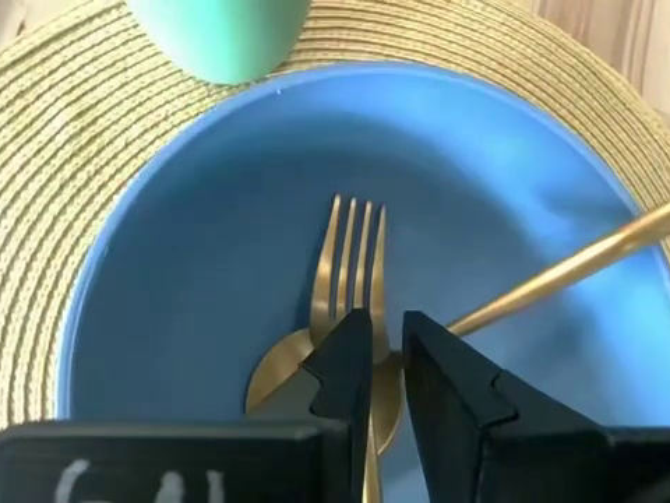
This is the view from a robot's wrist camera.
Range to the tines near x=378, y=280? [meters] 0.157
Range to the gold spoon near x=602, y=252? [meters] 0.106
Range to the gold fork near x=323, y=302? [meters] 0.155
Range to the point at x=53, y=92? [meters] 0.183
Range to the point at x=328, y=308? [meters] 0.155
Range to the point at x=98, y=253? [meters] 0.107
